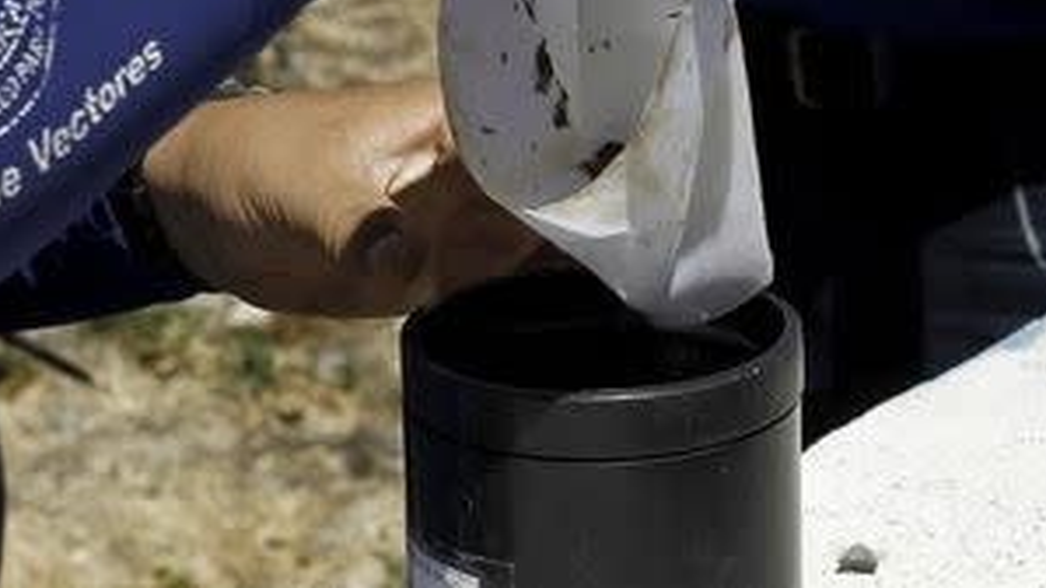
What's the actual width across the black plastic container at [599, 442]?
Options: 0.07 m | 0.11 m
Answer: 0.11 m
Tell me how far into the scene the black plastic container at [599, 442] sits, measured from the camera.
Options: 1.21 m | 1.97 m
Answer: 1.21 m
